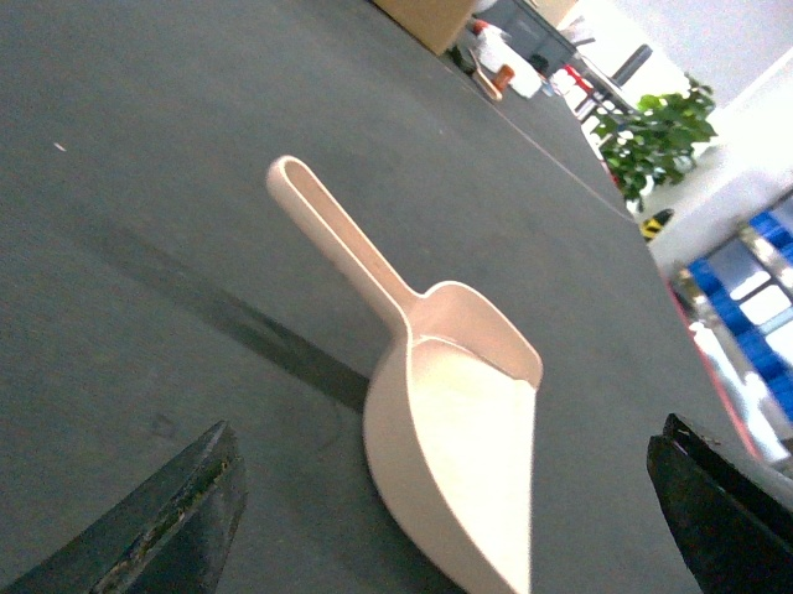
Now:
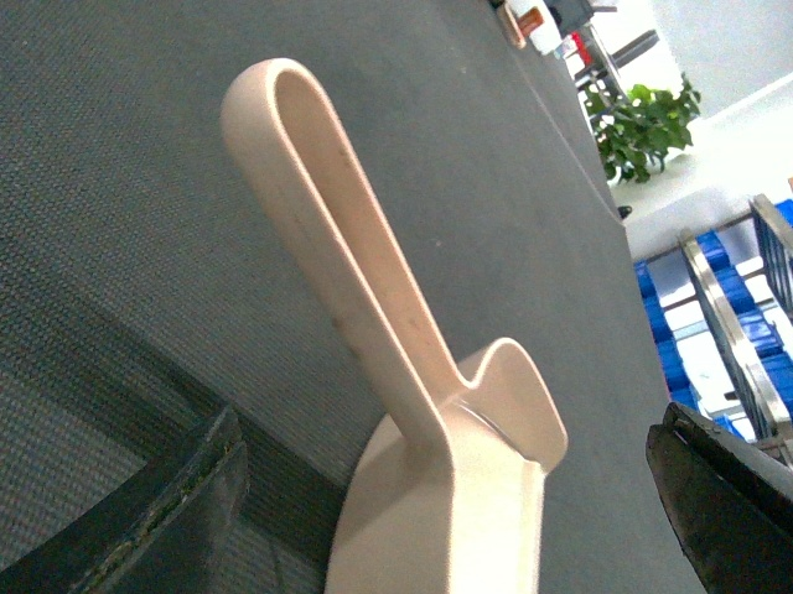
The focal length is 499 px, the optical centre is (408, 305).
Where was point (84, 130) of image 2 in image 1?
[203, 216]
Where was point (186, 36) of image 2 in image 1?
[240, 160]
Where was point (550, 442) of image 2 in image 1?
[530, 363]
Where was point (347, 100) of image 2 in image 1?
[345, 173]
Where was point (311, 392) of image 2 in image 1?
[343, 332]
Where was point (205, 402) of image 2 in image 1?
[281, 332]
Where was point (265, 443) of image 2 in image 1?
[319, 353]
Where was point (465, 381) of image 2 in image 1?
[419, 296]
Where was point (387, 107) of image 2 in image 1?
[376, 171]
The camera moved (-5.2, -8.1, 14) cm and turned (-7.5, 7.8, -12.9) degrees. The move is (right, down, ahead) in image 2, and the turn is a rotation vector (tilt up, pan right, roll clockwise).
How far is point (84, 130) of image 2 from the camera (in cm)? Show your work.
Match in image 1: (203, 216)
Lens distortion: small
Corrected for the turn = (203, 216) rotated by (7.5, -7.8, 12.9) degrees = (145, 81)
Shift in x = 145 - 84 = 61 px
Pixels from centre = 145 - 408 = -263 px
Depth = (focal length * move right - pixels from centre * move ahead) / shift = (499 * (-5.2) - (-263) * 14) / 61 = (-2594.8 - (-3682)) / 61 = 1087.2 / 61 = 17.8 cm
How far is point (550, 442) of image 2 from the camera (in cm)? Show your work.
Match in image 1: (530, 363)
Lens distortion: small
Corrected for the turn = (530, 363) rotated by (7.5, -7.8, 12.9) degrees = (451, 315)
Shift in y = 315 - 442 = -127 px
Pixels from centre = 315 - 305 = 10 px
Depth = (focal length * move down - pixels from centre * move ahead) / shift = (499 * (-8.1) - 10 * 14) / (-127) = (-4041.9 - 140) / (-127) = -4181.9 / (-127) = 32.9 cm
